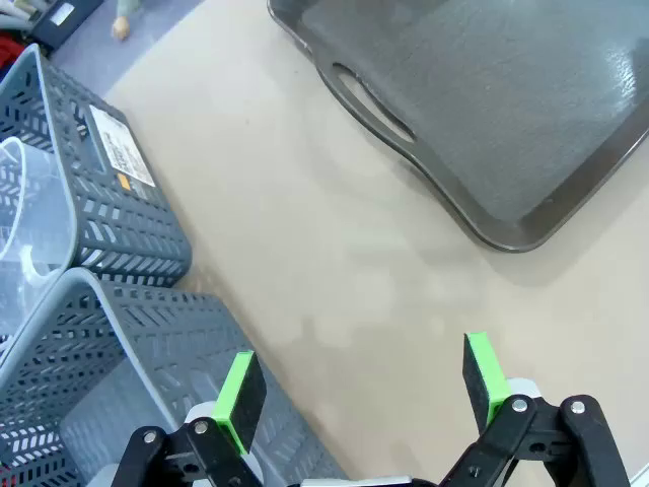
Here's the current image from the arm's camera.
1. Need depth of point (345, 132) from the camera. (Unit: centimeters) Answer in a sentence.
It's about 25.9 cm away.
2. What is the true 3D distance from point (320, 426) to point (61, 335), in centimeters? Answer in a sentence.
I get 18.7 cm.
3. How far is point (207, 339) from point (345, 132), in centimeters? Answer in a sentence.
It's about 17.1 cm.
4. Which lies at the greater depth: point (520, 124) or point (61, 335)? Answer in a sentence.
My answer is point (520, 124).
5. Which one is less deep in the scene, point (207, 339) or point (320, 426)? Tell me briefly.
Point (207, 339), it seems.
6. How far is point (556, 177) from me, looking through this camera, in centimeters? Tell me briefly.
Depth: 21.7 cm.
